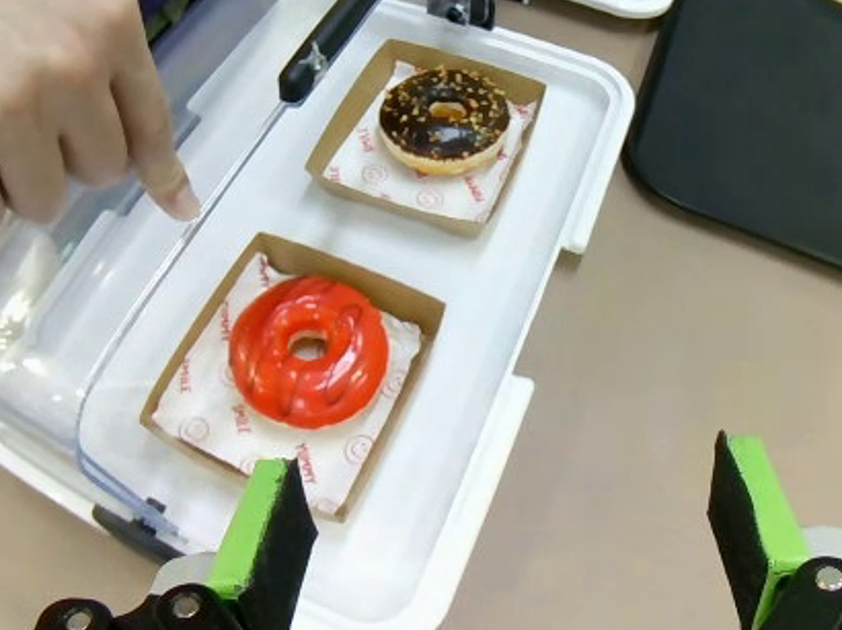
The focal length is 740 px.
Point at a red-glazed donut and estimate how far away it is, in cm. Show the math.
Location: (298, 392)
Opposite edges: (231, 352), (387, 352)
Apparent size = 387 - 231 = 156 px
Physical size ~ 8.9 cm
Distance from the camera = focal length * physical size / apparent size = 740 * 8.9 / 156 = 42.2 cm
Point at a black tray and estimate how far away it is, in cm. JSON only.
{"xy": [777, 115], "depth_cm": 59.1}
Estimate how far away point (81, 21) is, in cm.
19.8
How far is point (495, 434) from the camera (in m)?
0.40
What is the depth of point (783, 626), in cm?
8.0
